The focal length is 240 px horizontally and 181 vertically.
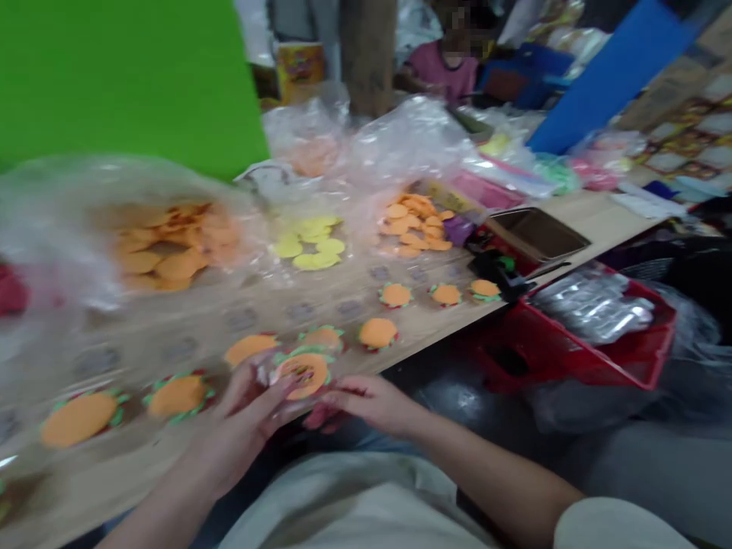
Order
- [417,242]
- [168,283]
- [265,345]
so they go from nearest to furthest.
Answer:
[265,345], [168,283], [417,242]

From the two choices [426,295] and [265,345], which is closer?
[265,345]

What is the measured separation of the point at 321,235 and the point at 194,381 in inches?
15.98

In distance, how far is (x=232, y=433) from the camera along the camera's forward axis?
0.211 m

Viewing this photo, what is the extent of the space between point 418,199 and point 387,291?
1.251ft

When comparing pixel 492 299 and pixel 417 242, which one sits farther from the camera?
pixel 417 242

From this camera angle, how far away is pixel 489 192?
575mm

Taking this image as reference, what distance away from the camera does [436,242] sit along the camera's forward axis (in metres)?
0.594

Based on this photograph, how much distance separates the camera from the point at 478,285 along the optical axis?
0.484m

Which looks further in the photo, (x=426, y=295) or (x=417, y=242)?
(x=417, y=242)

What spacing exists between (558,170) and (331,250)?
3.880ft

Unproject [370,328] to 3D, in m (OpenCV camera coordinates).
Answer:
(0.010, 0.119, 0.399)

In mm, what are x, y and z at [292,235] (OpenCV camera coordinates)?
(-157, -114, 551)

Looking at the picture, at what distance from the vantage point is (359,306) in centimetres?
45.2

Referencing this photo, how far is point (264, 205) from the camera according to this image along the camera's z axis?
0.516m

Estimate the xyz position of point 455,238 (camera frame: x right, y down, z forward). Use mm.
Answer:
(241, -128, 615)

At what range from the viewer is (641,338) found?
0.584 meters

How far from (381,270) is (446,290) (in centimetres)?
15.2

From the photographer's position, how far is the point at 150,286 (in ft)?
1.550

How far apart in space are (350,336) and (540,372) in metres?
0.745

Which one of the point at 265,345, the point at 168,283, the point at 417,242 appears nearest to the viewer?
the point at 265,345

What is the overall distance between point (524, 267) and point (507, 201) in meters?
0.258

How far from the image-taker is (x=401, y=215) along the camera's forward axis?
61.7 cm
